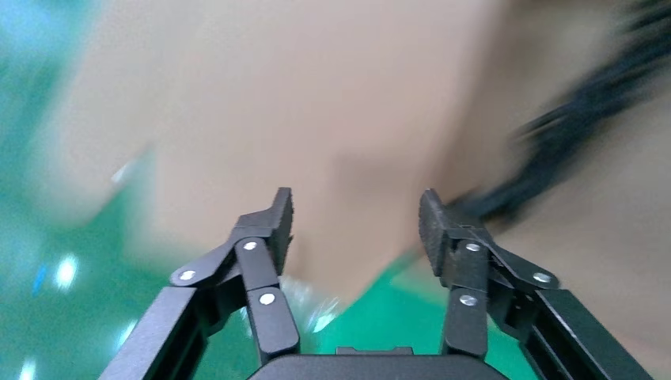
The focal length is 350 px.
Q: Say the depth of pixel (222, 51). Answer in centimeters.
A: 27.0
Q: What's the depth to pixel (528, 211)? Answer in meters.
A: 0.218
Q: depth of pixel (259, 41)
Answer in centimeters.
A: 26.3
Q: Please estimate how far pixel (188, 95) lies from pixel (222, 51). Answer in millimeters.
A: 45
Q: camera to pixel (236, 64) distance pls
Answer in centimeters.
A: 26.7
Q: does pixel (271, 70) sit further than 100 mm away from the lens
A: Yes.
